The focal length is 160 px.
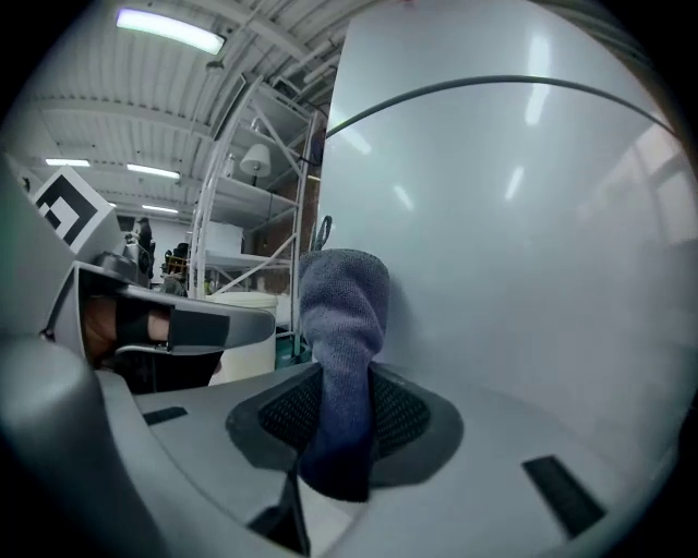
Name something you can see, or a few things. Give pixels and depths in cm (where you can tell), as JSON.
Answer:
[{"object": "cloth", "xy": [343, 326], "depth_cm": 9.5}, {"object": "fridge door", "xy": [525, 252]}]

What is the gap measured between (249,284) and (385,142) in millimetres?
2037

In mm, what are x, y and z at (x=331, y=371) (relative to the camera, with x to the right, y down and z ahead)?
(-10, 49, 85)

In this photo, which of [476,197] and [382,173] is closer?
[476,197]

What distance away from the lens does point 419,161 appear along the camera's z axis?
0.359 feet

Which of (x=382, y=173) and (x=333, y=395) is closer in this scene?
(x=333, y=395)

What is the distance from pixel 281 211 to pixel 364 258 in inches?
51.07

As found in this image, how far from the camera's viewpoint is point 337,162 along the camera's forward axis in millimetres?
164

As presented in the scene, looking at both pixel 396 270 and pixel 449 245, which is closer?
pixel 449 245

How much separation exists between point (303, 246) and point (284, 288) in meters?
0.397

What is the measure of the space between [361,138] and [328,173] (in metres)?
0.054

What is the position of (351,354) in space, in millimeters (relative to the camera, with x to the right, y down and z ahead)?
(2, 40, 88)

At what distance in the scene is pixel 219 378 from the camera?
23.52 inches

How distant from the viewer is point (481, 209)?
8.5cm

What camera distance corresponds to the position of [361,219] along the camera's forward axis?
0.143 m

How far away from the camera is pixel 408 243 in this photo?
11.7cm

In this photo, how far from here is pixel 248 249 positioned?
1.663 meters

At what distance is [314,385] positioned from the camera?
8.4 cm
